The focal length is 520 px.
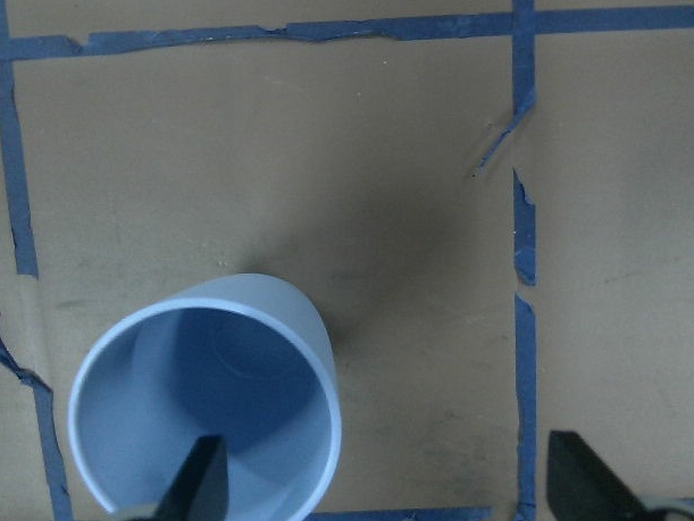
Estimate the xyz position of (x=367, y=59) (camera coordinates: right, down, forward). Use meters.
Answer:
(0.009, -0.090, 0.234)

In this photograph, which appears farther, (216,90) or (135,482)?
(216,90)

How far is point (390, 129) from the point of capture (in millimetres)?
239

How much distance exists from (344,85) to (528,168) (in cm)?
9.2

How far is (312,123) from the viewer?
23.9cm

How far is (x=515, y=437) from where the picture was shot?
10.31 inches

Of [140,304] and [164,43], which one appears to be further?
[140,304]

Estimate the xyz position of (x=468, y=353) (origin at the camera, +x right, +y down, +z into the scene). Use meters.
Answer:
(0.059, 0.045, 0.255)

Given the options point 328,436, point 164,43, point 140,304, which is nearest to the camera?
point 328,436

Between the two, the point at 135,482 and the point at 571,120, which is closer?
the point at 135,482

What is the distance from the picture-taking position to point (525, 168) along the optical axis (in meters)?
0.24

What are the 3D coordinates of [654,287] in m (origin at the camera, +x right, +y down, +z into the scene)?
(0.147, 0.013, 0.249)

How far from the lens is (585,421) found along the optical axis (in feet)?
0.85

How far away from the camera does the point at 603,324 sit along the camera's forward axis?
25.2 cm

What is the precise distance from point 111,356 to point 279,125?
0.414 feet

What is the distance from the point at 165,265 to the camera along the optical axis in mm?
250

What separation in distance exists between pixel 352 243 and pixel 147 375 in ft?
0.34

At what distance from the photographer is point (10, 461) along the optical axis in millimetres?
268

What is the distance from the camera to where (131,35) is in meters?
0.23

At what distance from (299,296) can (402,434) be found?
90 millimetres

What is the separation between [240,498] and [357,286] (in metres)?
0.11

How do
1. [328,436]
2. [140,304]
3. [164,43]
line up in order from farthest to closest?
[140,304], [164,43], [328,436]

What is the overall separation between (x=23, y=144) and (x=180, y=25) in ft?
0.30
